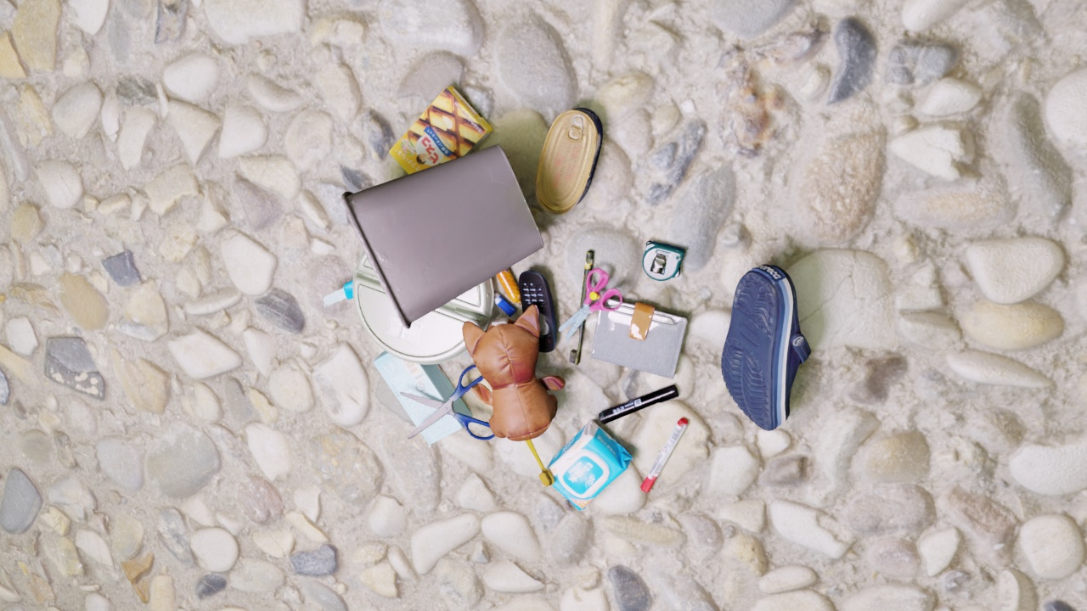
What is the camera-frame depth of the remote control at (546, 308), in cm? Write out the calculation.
Edge pixels: (527, 270), (552, 351)
Physical span across the line of sight ≈ 12.9 cm
Span in the image = √((552 - 527)² + (351 - 270)²) = 85 px
Focal length ≈ 780 px
Depth = focal length · physical span / span in the image = 780 · 12.9 / 85 = 118.4 cm
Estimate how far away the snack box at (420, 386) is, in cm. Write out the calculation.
Edge pixels: (383, 352), (442, 438)
Physical span across the line of sight ≈ 17.3 cm
Span in the image = √((442 - 383)² + (438 - 352)²) = 104 px
Depth = focal length · physical span / span in the image = 780 · 17.3 / 104 = 129.8 cm
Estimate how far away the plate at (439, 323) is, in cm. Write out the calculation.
Edge pixels: (353, 292), (494, 319)
Physical span across the line of sight ≈ 22.2 cm
Span in the image = √((494 - 353)² + (319 - 292)²) = 144 px
Depth = focal length · physical span / span in the image = 780 · 22.2 / 144 = 120.2 cm
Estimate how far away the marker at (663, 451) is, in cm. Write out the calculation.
Edge pixels: (686, 417), (643, 492)
Physical span across the line of sight ≈ 13.3 cm
Span in the image = √((686 - 643)² + (492 - 417)²) = 86 px
Depth = focal length · physical span / span in the image = 780 · 13.3 / 86 = 120.6 cm
